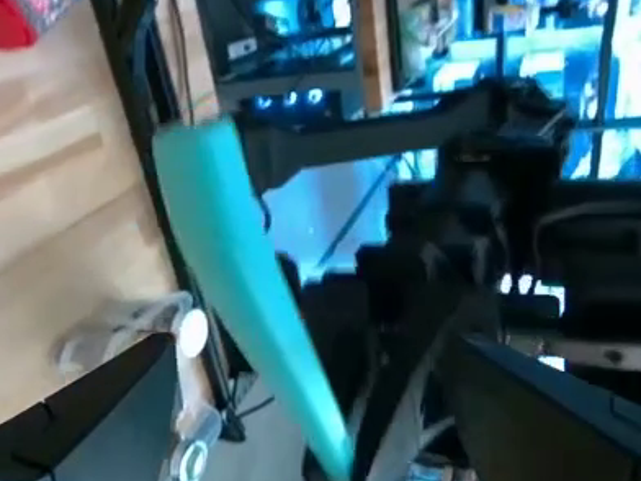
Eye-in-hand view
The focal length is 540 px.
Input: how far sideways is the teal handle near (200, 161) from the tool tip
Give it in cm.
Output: Left: 2.4 cm.
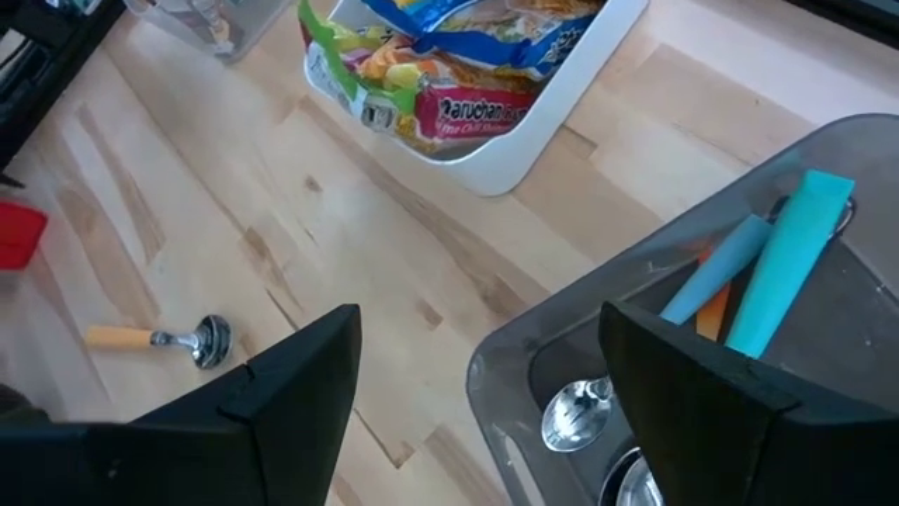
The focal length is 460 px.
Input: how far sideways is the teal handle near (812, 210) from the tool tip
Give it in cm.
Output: Right: 14.3 cm.
